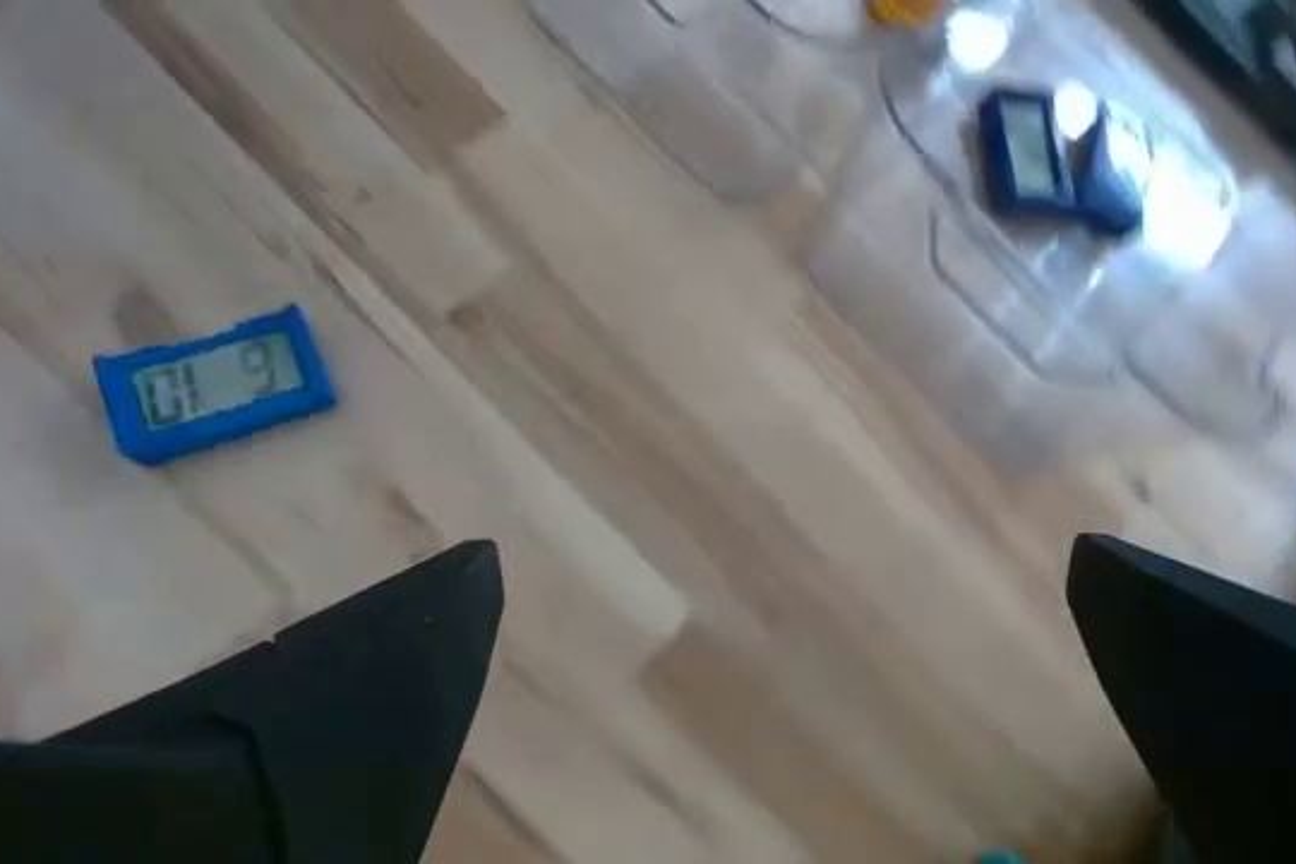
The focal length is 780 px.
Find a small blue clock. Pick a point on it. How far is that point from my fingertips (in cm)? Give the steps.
Where the fingertips would meet: pixel (803, 563), depth ≈ 10.9 cm
Small blue clock: pixel (202, 392), depth ≈ 25.1 cm
Ahead = object depth − fingertip depth = 25.1 − 10.9 = 14.2 cm
Right of the fingertips ≈ -18.2 cm
Down from the fingertips ≈ -3.1 cm
Straight-line distance = √(ahead² + right² + down²) = √(14.2² + (-18.2)² + (-3.1)²) = 23.3 cm
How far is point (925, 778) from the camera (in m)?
0.296
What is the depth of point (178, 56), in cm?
28.8
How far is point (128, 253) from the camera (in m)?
0.267
